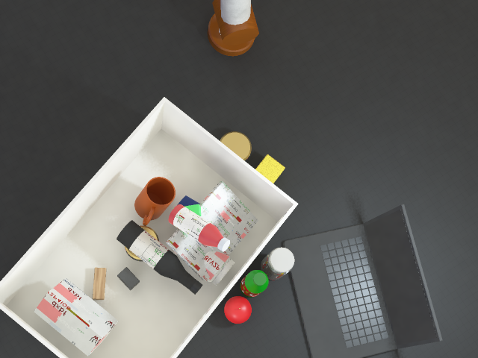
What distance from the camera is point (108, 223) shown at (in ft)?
6.892

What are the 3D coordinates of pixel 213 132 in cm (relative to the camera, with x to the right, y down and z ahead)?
(-6.7, -12.1, 219.4)

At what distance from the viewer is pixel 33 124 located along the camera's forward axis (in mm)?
2139

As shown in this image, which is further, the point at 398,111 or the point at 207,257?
the point at 398,111

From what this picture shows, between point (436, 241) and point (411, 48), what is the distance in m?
0.540

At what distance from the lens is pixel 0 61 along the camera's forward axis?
216.8 cm

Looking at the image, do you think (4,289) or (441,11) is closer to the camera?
(4,289)

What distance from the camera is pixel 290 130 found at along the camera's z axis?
2.222 m

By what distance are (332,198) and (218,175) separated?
0.996 feet

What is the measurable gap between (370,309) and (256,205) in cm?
38.9

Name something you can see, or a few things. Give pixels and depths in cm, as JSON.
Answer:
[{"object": "bottle", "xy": [156, 255], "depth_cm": 199.9}, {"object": "book", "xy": [221, 215], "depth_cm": 204.9}]

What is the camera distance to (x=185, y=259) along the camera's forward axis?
2.008m

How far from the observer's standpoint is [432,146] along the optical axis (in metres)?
2.262

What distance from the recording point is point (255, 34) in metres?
2.165

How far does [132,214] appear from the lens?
2114mm

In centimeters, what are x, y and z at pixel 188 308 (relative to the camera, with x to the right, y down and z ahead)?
(-12.4, 31.9, 207.6)

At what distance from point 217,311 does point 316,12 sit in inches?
33.84
